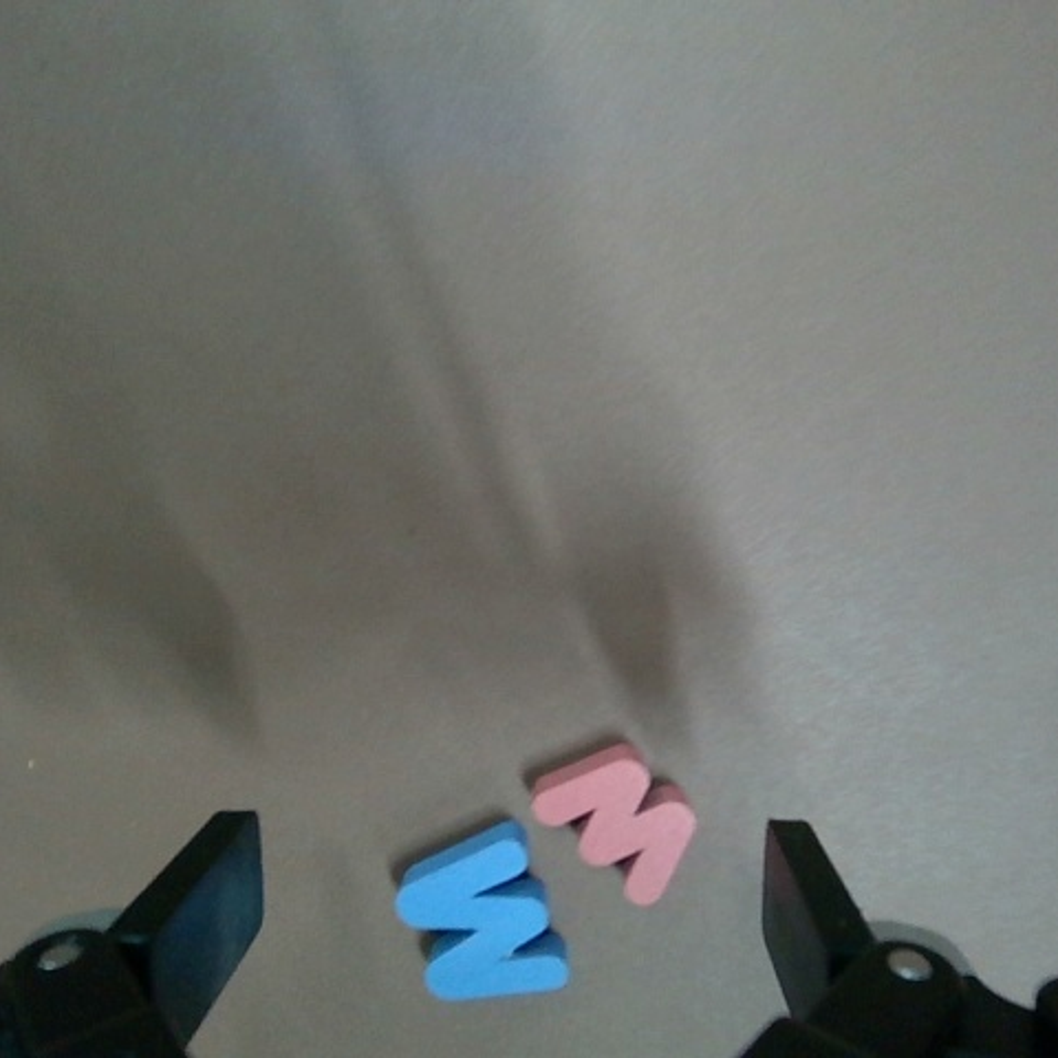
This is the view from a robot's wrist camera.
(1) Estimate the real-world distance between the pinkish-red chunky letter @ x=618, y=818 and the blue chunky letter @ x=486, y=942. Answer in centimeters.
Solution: 4.0 centimeters
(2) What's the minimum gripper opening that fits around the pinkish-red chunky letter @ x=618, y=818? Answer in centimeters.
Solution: 3.3 centimeters
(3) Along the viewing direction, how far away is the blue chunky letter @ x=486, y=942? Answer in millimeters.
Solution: 184 millimeters
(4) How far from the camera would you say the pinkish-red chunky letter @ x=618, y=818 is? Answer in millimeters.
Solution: 180 millimeters
